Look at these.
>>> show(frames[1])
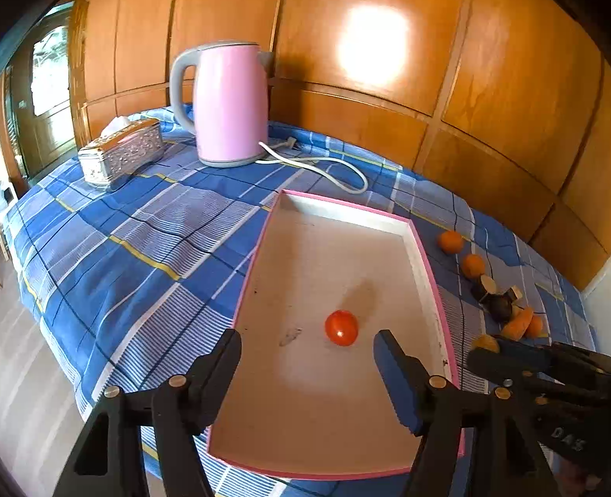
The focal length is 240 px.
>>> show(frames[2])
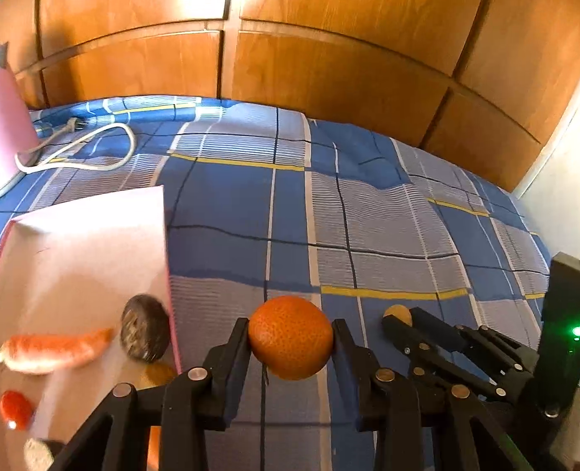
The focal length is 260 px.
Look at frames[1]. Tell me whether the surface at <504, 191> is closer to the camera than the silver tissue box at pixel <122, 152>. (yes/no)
No.
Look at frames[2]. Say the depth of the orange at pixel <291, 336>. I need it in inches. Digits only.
3.8
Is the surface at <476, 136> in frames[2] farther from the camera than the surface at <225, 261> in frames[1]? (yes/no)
Yes.
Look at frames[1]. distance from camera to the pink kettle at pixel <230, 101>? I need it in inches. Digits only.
13.6
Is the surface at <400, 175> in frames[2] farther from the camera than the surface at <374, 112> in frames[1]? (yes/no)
No.
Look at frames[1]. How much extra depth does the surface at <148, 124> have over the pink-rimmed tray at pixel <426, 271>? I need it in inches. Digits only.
4.9
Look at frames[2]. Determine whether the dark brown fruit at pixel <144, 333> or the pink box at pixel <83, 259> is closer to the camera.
dark brown fruit
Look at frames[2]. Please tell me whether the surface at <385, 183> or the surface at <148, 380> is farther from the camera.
surface at <385, 183>
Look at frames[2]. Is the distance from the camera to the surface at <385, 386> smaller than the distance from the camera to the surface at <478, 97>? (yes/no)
Yes.
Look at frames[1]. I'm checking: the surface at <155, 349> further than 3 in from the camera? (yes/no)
Yes.
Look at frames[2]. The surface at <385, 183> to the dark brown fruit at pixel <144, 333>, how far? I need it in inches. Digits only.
12.6
